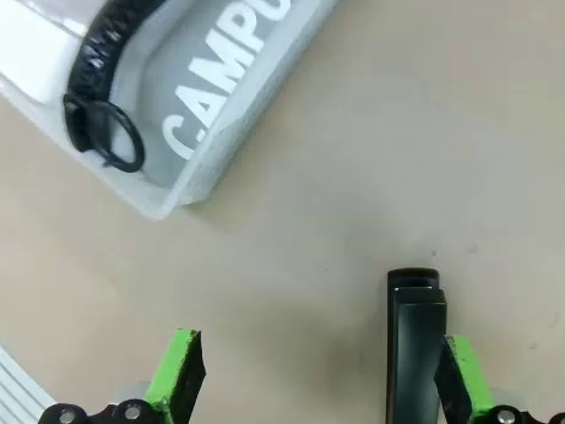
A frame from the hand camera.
### Depth of the surface at (483, 88) from the viewer? (in inches) Roughly is fine. Number only.
10

### The surface at (257, 5) to the surface at (387, 315), how far? (in inches) Roughly is fine. Number only.
8

### the depth at the surface at (30, 170)? (in inches) Roughly is fine. Number only.
13

### How far away does the surface at (387, 315) sit from the point where this was shot? (in inches) Roughly is fine. Number only.
10

### Work out how far the surface at (141, 259) is from the camera's viewpoint. (in inches) Roughly is fine. Number only.
12

### What's the camera depth reading for the surface at (470, 179)? (in inches) Roughly is fine. Number only.
10

### What is the direct line distance between the surface at (470, 179) and the surface at (30, 170)? (in inches) Roughly is fine. Number only.
13

